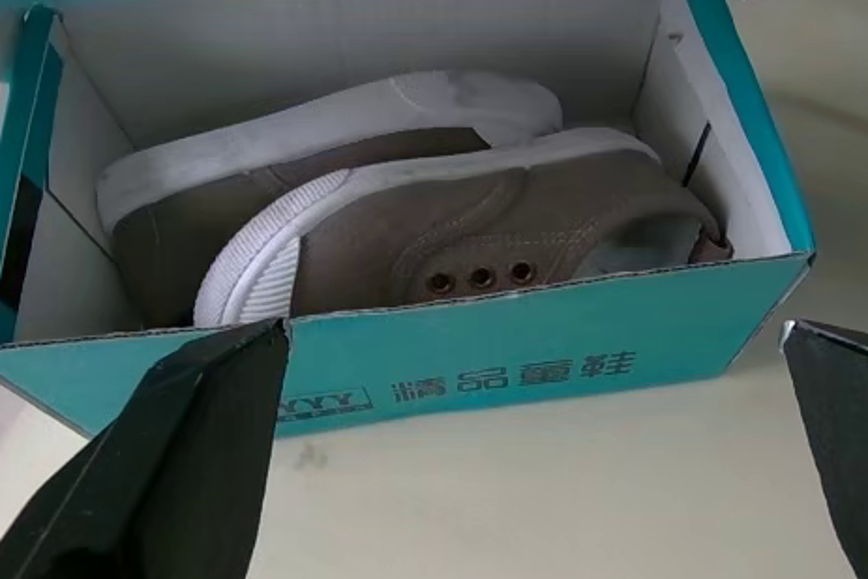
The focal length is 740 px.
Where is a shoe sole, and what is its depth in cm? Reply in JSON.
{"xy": [505, 109], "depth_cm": 25.3}
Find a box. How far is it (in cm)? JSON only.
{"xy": [655, 68], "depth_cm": 27.0}
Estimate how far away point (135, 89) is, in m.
0.265
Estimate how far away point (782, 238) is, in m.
0.191
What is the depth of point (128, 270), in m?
0.249
